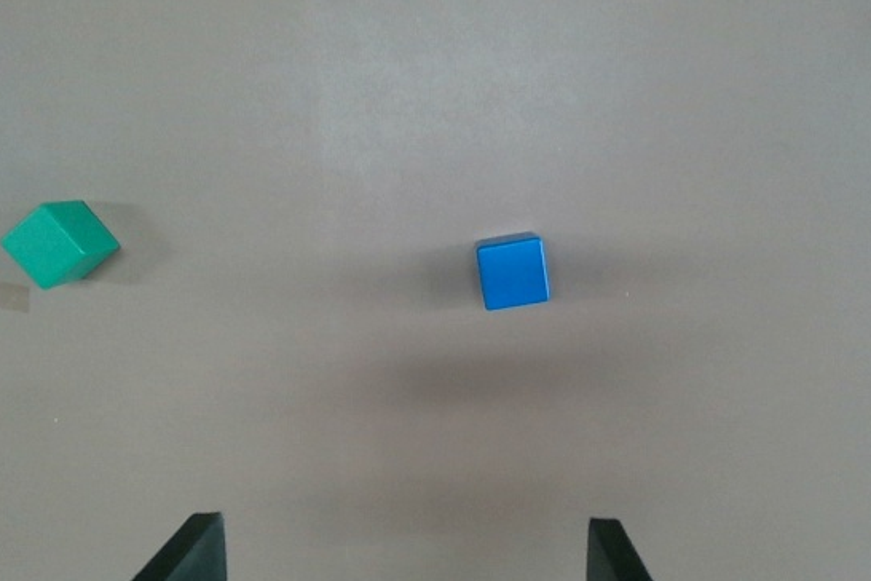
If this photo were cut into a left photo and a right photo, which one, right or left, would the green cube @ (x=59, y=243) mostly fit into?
left
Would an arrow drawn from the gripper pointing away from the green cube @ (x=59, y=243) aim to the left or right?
right
